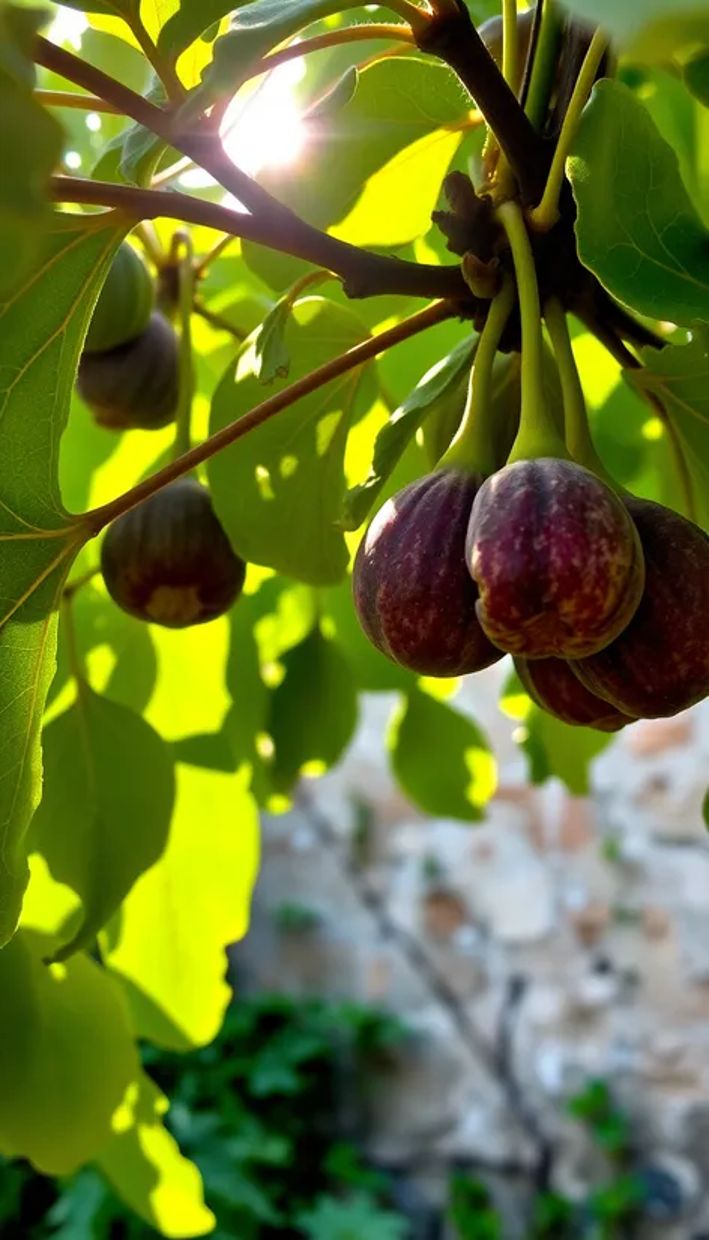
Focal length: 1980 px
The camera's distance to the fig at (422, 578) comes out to 0.489 meters.
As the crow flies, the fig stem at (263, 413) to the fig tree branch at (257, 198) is 0.060 meters.
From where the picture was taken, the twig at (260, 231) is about 0.515 meters away.
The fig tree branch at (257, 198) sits 0.513 meters from the camera.
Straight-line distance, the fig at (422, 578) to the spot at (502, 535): 0.030 meters.
